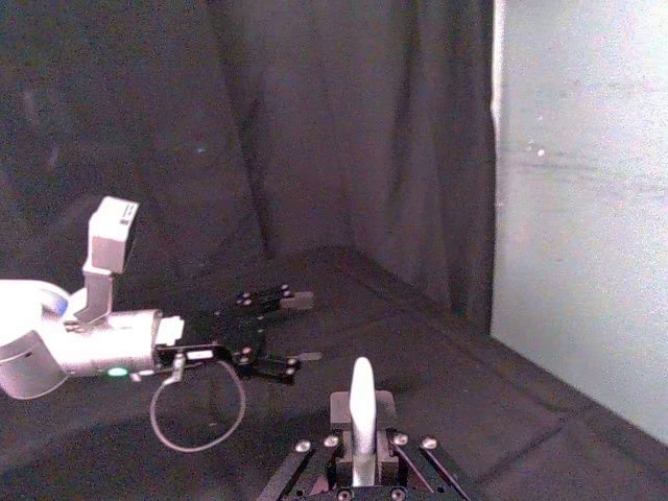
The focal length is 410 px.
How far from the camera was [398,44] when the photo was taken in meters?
0.77

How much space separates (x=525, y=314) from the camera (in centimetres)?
87.7

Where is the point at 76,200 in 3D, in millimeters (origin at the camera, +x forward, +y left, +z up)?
(729, 459, 90)

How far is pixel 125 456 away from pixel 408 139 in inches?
28.03

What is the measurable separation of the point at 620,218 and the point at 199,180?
0.73 meters

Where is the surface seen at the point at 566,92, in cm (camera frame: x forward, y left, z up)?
(67.9, -38.8, 26.5)

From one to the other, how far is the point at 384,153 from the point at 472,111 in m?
0.19

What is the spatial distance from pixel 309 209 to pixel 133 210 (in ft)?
1.93

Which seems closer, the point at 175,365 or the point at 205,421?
the point at 175,365

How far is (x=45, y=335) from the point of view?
35.7 centimetres

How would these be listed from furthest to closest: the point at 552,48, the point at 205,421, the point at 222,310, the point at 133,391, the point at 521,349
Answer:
1. the point at 521,349
2. the point at 552,48
3. the point at 133,391
4. the point at 205,421
5. the point at 222,310

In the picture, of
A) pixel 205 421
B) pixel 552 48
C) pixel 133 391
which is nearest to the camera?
pixel 205 421

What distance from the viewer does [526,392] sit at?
1.442 feet

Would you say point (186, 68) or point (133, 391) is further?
point (186, 68)

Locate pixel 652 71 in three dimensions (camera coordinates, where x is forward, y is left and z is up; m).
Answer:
(0.563, -0.441, 0.248)

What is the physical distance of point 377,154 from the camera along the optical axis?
0.85 metres

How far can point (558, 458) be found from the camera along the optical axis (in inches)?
14.33

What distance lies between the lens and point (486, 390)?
45.1cm

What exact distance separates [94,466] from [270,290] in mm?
246

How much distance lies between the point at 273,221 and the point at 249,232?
0.179 ft

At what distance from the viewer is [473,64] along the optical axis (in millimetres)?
768

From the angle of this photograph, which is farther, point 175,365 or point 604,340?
point 604,340

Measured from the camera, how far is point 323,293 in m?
0.71
